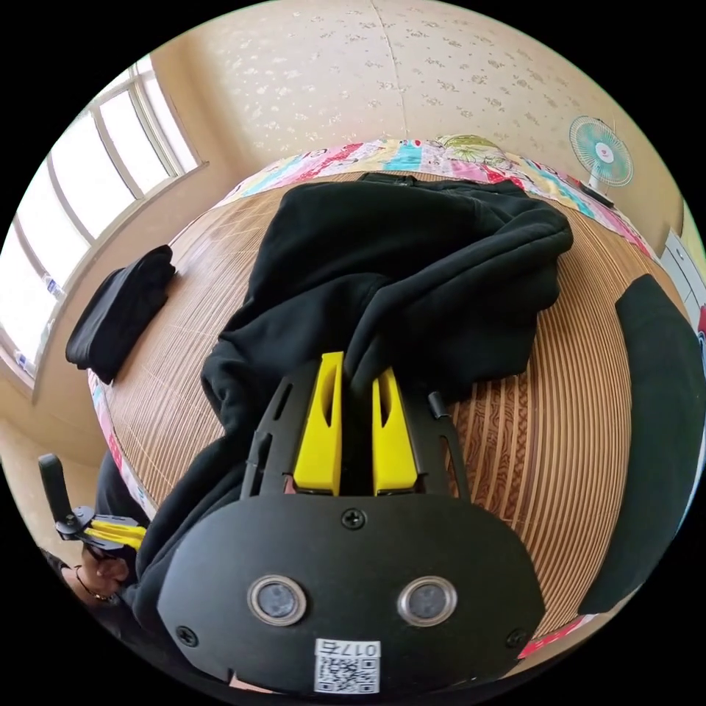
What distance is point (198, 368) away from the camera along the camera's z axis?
0.215 m

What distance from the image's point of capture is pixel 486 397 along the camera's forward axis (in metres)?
0.146

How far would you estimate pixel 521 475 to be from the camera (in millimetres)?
111

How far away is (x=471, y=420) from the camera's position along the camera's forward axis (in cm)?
14.0

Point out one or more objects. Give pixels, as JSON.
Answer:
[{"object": "small fan", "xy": [600, 157]}, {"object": "striped mat", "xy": [559, 412]}, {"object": "window", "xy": [81, 198]}, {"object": "black pants", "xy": [412, 265]}]

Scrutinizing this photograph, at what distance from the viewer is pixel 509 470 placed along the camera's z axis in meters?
0.116
